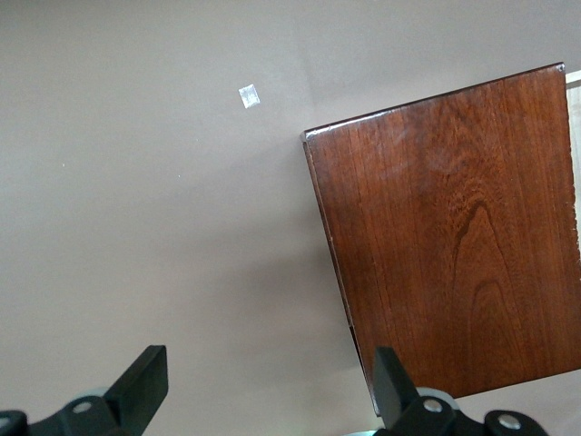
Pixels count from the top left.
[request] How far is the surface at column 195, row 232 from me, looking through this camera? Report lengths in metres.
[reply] 0.565 m
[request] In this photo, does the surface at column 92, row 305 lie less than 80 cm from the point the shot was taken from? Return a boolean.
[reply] True
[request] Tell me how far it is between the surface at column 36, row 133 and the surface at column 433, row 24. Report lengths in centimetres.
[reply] 61.0 cm
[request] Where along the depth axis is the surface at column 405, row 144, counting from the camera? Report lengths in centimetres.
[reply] 34.0 cm
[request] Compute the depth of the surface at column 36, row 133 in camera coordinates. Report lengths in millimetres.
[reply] 527 mm
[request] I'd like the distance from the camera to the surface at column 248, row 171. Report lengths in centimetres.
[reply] 54.5 cm
